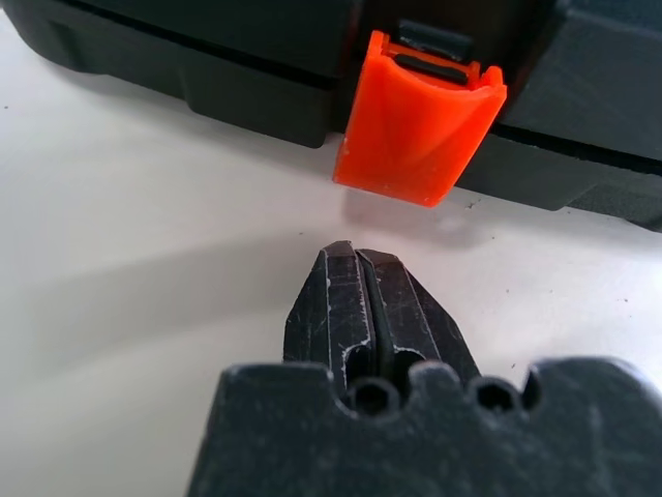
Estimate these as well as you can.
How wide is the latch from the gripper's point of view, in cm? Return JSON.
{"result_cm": 2.7}
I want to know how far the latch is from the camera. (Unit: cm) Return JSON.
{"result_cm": 7.7}
